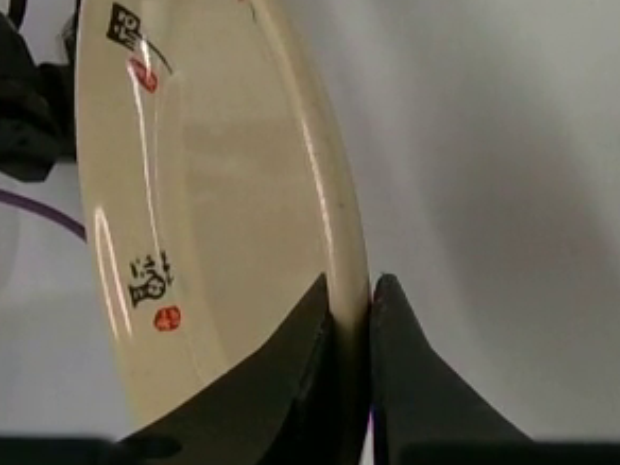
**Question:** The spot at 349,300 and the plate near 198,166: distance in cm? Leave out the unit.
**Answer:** 9.4

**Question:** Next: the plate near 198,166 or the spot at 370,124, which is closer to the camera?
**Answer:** plate near 198,166

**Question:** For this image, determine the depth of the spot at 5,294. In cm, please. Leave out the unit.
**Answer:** 72.4

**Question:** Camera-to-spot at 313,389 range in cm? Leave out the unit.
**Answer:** 9.6

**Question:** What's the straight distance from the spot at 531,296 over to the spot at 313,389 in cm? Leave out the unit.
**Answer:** 27.1

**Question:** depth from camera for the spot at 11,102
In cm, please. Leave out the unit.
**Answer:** 45.7

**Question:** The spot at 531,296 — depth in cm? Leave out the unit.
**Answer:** 35.0

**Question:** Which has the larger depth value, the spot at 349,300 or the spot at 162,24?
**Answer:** spot at 162,24

